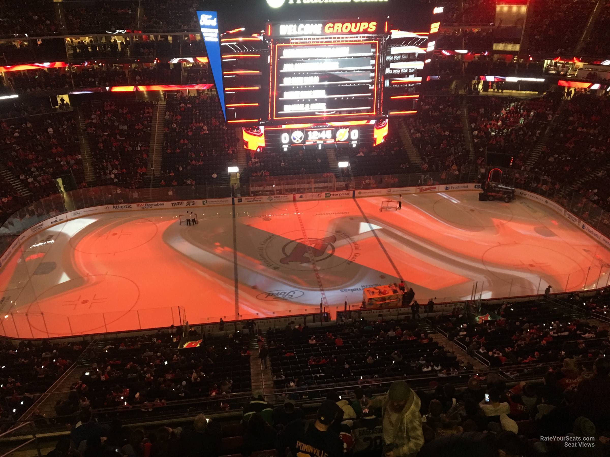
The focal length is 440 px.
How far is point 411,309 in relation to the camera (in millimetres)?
19203

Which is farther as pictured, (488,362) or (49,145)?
(49,145)

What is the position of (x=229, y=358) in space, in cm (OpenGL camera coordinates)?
(-254, -438, -1492)

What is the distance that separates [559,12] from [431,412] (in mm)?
45263

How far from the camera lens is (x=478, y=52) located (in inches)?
1609

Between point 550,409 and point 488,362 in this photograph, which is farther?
point 488,362

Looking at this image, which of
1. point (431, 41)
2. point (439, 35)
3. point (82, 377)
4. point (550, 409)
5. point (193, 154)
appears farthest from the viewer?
point (439, 35)

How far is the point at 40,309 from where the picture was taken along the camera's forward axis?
66.5ft

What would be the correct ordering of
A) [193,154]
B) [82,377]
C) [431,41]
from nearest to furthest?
1. [82,377]
2. [431,41]
3. [193,154]

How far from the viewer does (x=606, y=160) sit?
3109cm

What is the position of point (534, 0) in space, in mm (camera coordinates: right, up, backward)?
(20227, 20182, -39250)

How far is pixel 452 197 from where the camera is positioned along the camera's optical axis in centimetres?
3428

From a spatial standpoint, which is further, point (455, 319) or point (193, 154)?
point (193, 154)

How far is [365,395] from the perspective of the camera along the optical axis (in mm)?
8148

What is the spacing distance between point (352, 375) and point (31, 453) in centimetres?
844

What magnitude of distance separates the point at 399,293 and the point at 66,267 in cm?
1760

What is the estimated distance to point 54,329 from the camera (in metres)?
18.4

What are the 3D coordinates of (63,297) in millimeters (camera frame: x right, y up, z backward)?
(-11571, -3317, -21297)

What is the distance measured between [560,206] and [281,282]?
817 inches

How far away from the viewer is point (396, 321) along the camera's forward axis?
17.8 m

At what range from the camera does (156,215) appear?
31.2 metres

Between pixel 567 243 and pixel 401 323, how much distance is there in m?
14.9

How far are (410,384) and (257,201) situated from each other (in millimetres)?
23576
